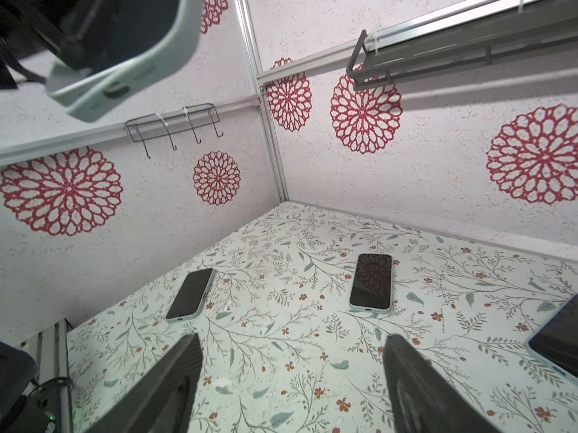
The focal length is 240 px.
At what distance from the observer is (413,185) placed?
623 mm

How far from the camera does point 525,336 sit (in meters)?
0.339

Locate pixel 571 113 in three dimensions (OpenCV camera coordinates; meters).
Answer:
(0.469, -0.160, 0.387)

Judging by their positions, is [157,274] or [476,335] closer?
[476,335]

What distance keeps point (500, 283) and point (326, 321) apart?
313 millimetres

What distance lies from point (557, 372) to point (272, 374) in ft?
1.203

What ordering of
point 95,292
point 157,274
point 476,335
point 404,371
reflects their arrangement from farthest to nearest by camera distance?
point 157,274, point 95,292, point 476,335, point 404,371

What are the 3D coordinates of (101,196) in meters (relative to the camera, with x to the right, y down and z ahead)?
(-0.476, -0.048, 0.623)

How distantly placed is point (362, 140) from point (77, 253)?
789mm

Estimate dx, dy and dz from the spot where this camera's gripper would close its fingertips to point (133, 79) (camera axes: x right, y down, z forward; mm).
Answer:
(-62, -99, 0)

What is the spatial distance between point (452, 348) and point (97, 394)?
1.856 ft

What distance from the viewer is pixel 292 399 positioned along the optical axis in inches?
13.38

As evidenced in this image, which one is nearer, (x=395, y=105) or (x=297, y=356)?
(x=297, y=356)

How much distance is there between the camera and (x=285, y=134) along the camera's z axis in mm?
875

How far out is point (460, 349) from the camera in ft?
1.133

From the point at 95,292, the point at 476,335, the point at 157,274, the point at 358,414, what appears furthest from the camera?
the point at 157,274

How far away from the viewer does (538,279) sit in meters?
0.410

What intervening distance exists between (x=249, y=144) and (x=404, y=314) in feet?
2.314

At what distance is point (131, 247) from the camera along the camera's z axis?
2.262ft

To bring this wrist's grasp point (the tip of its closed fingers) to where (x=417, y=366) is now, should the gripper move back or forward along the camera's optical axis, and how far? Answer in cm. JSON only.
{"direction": "back", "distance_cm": 2.1}

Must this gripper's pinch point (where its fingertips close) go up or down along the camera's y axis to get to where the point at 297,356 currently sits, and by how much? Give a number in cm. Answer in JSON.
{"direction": "down", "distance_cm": 16.1}

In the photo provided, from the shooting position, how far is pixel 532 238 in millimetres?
491

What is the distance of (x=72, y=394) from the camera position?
1.402 feet

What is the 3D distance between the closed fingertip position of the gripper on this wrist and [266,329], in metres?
0.387

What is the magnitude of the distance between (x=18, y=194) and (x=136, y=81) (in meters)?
0.674

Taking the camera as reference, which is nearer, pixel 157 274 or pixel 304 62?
pixel 304 62

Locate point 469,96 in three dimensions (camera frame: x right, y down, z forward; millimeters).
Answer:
(362, -225, 471)
